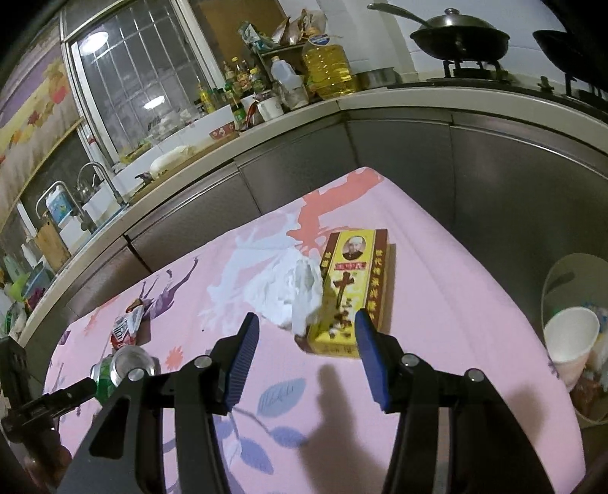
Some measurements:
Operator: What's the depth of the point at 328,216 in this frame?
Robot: About 30.8 centimetres
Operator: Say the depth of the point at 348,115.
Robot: About 61.9 centimetres
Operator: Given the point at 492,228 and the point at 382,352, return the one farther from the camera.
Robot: The point at 492,228
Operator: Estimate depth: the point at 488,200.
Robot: About 36.5 centimetres
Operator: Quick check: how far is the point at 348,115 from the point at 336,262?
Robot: About 62.4 centimetres
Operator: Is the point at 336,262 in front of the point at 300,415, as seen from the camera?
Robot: No
